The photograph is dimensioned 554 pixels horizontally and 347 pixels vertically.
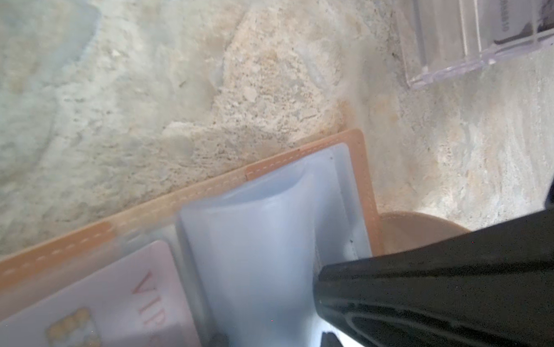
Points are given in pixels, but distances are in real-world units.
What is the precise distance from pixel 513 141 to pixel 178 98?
0.261 meters

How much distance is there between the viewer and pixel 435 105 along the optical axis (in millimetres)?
163

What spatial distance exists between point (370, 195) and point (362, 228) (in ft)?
0.050

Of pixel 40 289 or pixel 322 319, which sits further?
pixel 322 319

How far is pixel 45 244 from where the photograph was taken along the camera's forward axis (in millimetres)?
70

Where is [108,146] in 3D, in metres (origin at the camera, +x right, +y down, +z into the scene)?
(-0.047, -0.007, 0.077)

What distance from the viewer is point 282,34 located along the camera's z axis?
0.106 metres

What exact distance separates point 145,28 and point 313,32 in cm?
6.3

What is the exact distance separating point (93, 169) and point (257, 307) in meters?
0.066

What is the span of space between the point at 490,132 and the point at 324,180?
0.535 ft

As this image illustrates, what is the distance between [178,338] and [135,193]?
45 mm

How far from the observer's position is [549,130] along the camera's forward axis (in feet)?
0.882

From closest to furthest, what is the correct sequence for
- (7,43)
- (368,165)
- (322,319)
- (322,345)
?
(7,43)
(322,345)
(322,319)
(368,165)

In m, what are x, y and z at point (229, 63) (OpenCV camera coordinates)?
(-0.016, -0.034, 0.095)

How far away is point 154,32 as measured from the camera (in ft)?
0.272

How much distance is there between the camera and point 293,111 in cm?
11.0

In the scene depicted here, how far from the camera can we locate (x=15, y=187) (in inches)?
2.64

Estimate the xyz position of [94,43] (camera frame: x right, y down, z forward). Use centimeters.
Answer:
(-4.9, -3.2, 7.5)

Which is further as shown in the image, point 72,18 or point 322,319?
point 322,319

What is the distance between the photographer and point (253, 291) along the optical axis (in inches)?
3.76

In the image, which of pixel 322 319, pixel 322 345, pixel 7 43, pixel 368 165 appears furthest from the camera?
pixel 368 165

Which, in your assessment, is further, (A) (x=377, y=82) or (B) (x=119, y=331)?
(A) (x=377, y=82)

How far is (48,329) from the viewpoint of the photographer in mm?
70
